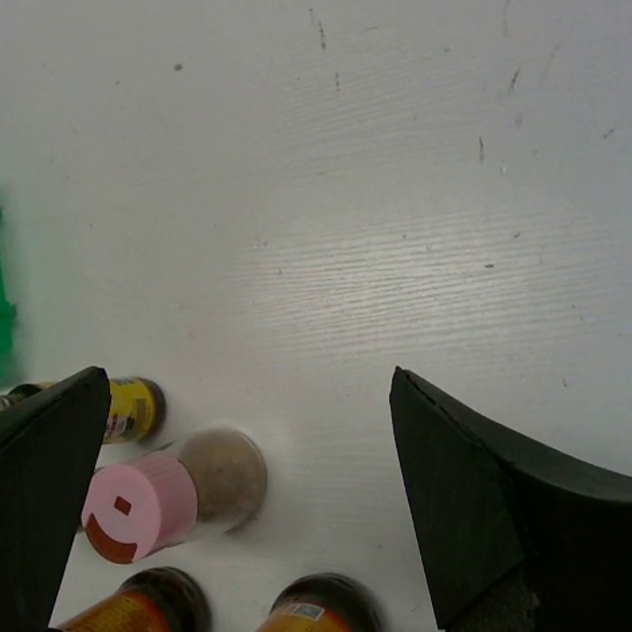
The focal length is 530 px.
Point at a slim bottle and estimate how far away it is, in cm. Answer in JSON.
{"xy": [197, 487], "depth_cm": 27.0}
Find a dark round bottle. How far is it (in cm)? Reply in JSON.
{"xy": [322, 603], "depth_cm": 27.4}
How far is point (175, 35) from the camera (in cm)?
39.4
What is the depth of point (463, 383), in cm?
29.4
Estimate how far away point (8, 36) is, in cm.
46.4
